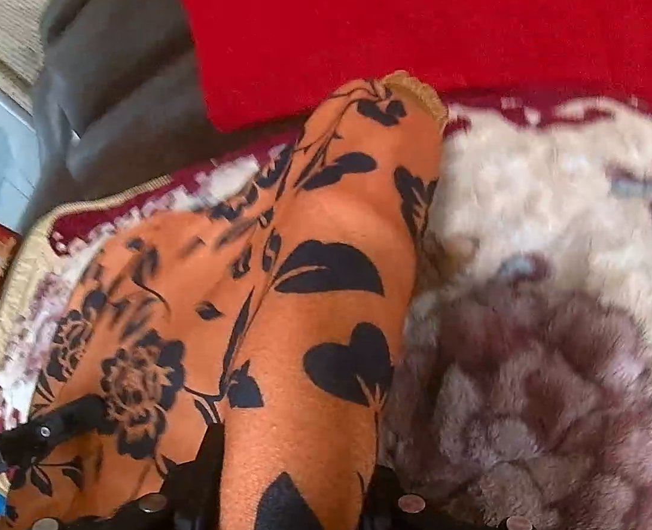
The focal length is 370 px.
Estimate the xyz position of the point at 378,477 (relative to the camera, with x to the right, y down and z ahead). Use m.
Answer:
(0.015, 0.053, 0.082)

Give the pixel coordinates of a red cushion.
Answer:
[450, 4]

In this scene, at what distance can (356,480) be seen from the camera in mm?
76

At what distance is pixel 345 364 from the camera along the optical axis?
0.298ft

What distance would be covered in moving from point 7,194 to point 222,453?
114.9 centimetres

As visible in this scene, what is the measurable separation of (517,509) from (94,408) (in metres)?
0.222

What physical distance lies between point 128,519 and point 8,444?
0.489 ft

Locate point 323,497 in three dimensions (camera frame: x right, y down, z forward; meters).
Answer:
(0.001, 0.050, 0.069)

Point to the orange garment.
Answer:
(319, 273)

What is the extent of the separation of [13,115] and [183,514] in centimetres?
122.5

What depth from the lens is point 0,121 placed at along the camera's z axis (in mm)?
714

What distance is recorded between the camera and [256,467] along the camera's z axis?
7.3 centimetres

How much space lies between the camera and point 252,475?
7.2cm

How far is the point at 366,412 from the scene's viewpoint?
0.088 metres

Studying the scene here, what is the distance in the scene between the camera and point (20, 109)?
0.750 metres

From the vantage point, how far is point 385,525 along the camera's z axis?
65mm
